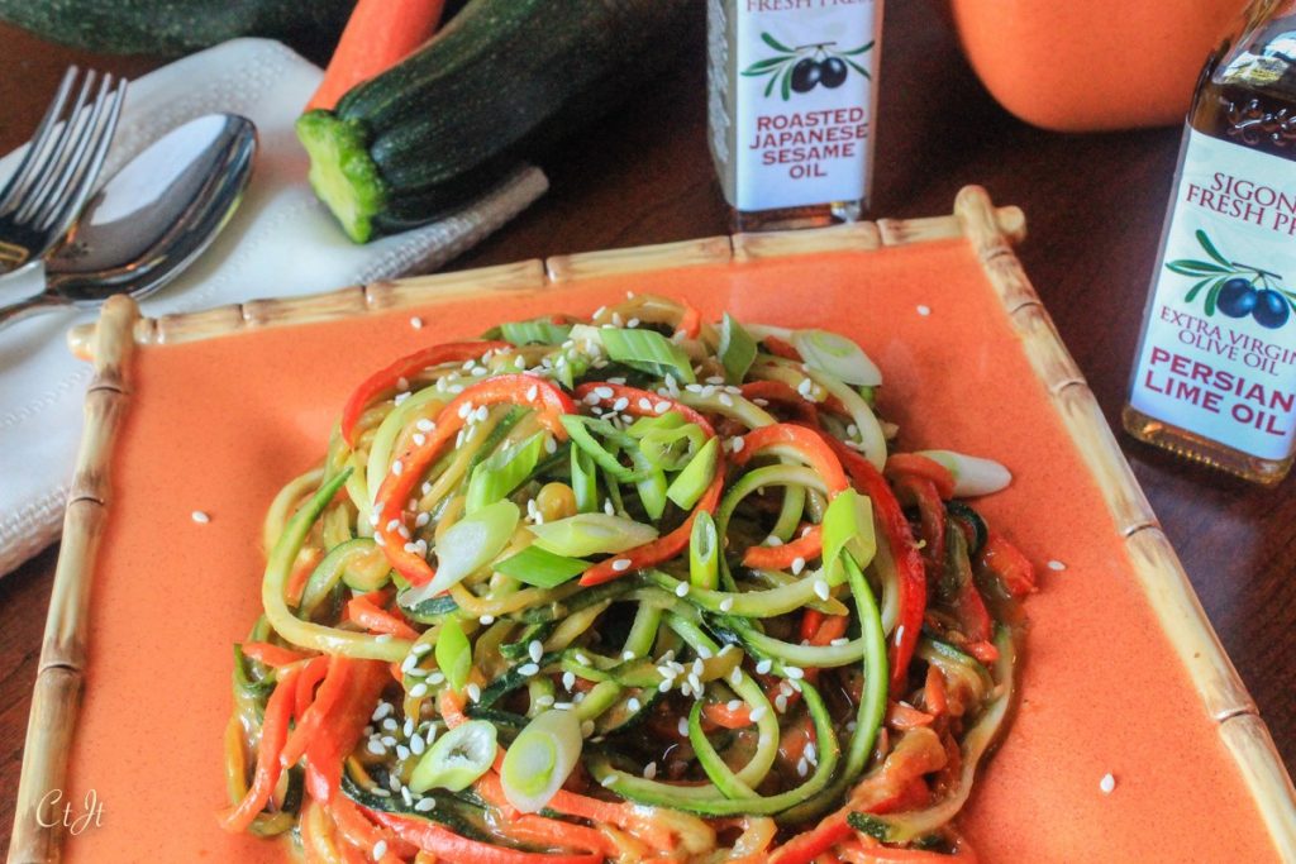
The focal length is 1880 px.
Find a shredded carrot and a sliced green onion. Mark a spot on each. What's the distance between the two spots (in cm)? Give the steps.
Shredded carrot: at (266, 753), depth ≈ 40.7 cm
Sliced green onion: at (591, 534), depth ≈ 40.7 cm
Offset across the image ≈ 8.5 cm
Depth offset = 40.7 − 40.7 = 0.0 cm
Distance = √(offset across the image² + depth offset²) = √(8.5² + 0.0²) = 8.5 cm
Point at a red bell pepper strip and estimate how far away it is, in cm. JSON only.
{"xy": [899, 552], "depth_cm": 43.1}
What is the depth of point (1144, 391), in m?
0.488
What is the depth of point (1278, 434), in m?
0.471
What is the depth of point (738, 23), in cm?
50.7
